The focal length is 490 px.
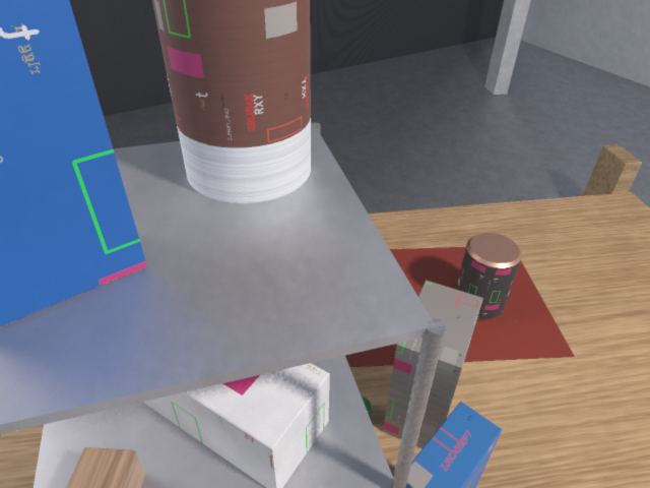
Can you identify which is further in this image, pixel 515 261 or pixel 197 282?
pixel 515 261

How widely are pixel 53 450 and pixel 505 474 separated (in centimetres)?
45.1

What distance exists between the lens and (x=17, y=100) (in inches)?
7.49

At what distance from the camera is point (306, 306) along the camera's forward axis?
248 mm

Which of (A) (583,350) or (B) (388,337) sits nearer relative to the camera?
(B) (388,337)

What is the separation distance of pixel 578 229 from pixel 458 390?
447 mm

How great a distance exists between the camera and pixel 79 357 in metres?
0.222

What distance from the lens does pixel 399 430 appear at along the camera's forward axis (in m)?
0.563

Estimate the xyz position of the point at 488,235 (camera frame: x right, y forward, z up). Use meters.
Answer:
(0.231, 0.694, 0.012)

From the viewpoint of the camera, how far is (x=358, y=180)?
2.510 meters

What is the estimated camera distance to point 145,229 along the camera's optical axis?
11.64 inches

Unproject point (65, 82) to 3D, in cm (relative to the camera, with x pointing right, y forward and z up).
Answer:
(-10.4, 19.7, 6.5)

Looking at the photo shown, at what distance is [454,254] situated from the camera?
2.722 ft

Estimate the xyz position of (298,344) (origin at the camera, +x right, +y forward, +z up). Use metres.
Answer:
(-0.013, 0.230, -0.047)

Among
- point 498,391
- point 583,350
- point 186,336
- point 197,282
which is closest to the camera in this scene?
point 186,336

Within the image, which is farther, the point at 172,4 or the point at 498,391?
the point at 498,391

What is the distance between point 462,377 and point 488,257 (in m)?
0.162

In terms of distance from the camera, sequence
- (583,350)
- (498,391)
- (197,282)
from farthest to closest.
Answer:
1. (583,350)
2. (498,391)
3. (197,282)

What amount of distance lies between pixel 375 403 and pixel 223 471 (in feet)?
0.942

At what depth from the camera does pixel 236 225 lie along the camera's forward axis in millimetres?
300

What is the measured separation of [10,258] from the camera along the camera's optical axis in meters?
0.221

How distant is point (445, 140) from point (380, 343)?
278.0 centimetres

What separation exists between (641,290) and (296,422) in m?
0.683
